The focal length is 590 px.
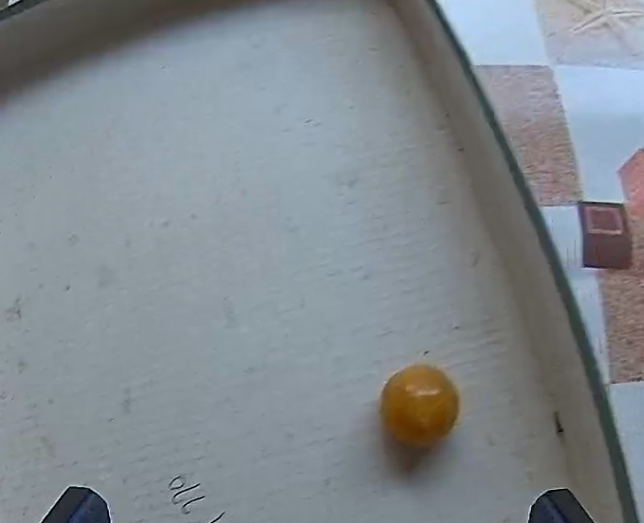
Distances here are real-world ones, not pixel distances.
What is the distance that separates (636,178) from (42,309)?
226mm

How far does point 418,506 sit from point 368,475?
1.8 cm

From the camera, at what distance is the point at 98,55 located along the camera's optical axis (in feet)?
0.777

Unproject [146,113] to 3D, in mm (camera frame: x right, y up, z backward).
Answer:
(-69, 60, -222)

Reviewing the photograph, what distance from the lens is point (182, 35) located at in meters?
0.235

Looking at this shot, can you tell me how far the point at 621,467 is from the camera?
0.446 ft

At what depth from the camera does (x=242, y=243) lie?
7.77 inches

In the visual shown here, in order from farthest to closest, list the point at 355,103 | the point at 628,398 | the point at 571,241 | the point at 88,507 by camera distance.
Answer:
1. the point at 355,103
2. the point at 571,241
3. the point at 628,398
4. the point at 88,507

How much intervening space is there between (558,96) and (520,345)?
104mm

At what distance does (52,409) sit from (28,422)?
0.037ft

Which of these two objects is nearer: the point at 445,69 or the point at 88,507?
the point at 88,507

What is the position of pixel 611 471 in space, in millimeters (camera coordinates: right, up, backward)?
(79, -55, -137)

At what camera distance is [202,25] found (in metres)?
0.236

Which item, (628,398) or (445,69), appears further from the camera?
(445,69)

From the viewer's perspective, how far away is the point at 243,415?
6.96 inches

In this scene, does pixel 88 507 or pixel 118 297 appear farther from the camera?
pixel 118 297

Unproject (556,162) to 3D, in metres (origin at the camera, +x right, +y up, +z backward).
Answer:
(0.086, 0.038, -0.203)

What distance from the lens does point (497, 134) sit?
0.173 meters

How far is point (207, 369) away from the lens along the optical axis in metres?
0.183

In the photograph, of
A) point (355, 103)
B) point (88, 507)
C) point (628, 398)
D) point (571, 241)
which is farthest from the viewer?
point (355, 103)

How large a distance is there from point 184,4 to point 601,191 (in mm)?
191

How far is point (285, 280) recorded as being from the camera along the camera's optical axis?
191 mm

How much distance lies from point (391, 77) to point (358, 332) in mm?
101
